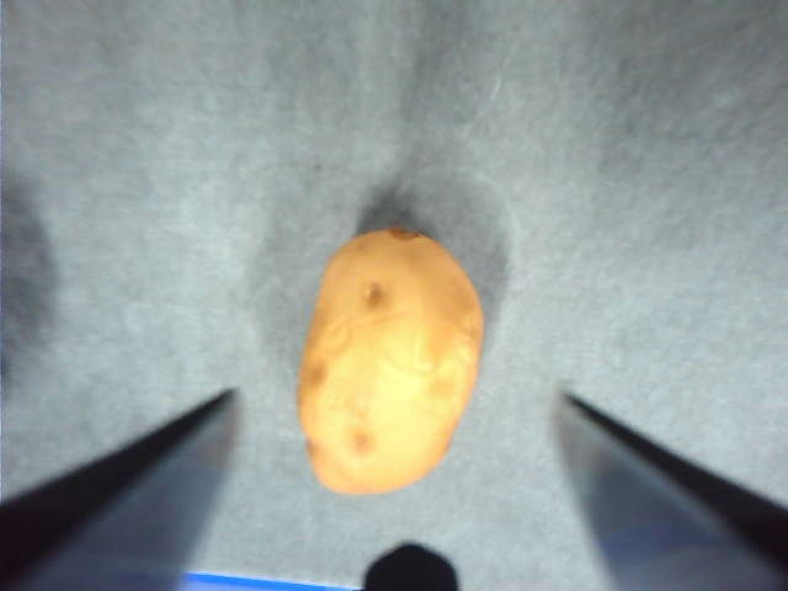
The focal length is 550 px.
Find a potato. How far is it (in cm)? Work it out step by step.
Position in the image: (389, 366)
Edge pixels: (356, 493), (423, 235)
Size in pixels = sqrt((423 - 356)^2 + (493 - 235)^2) = 267 px
Physical size ≈ 8.6 cm
Distance = focal length * physical size / size in pixels = 550 * 8.6 / 267 = 17.7 cm
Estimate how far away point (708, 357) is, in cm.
22.1
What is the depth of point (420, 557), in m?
0.26
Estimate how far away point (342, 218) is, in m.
0.21
